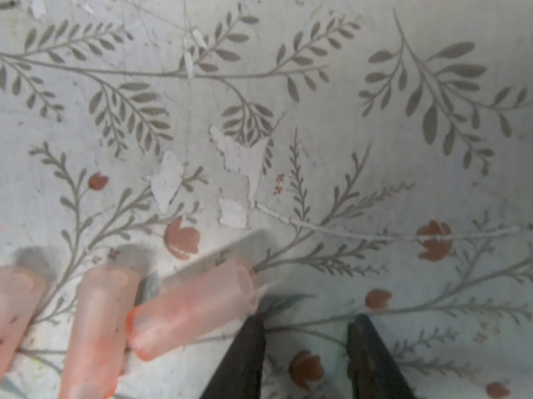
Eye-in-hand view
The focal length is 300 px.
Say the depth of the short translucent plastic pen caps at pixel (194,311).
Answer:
roughly 9.2 cm
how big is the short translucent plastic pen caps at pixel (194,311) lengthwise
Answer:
roughly 4.3 cm
